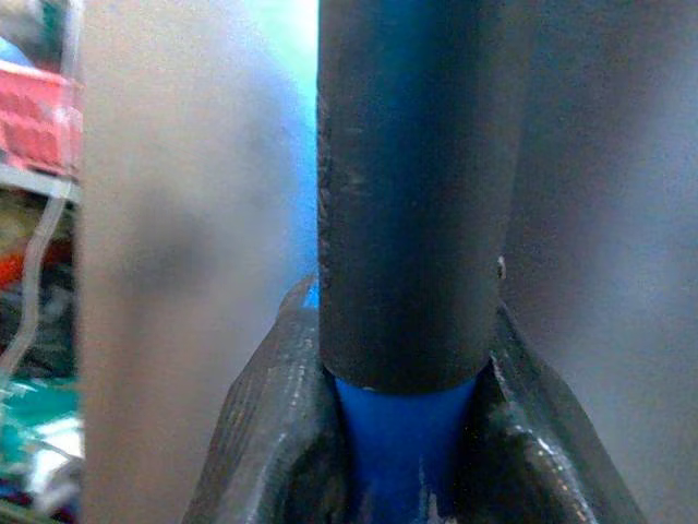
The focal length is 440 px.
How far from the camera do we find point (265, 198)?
0.22 metres

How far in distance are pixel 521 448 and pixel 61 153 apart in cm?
63.4

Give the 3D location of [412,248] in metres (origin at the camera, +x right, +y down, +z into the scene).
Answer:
(0.007, -0.001, 0.051)

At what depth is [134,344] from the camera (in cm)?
27.1

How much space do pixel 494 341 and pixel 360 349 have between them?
21 mm

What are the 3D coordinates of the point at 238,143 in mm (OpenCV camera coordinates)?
(-53, -54, 213)

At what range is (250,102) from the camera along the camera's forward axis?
0.671ft

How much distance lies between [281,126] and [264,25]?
0.04 metres

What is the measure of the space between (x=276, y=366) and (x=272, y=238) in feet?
0.55

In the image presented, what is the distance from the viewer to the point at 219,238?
0.23 m

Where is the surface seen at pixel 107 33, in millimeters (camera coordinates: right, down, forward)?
(-117, -108, 213)

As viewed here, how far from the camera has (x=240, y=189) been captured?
220 mm

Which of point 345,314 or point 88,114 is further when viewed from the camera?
point 88,114

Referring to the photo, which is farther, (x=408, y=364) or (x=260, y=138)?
(x=260, y=138)

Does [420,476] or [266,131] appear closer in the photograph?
[420,476]

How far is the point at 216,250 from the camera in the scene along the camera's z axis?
0.772 feet

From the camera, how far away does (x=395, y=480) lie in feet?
0.20

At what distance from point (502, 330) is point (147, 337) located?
0.823 ft

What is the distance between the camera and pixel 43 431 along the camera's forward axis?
0.61m

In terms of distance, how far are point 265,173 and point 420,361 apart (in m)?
0.17

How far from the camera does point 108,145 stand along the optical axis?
0.23m
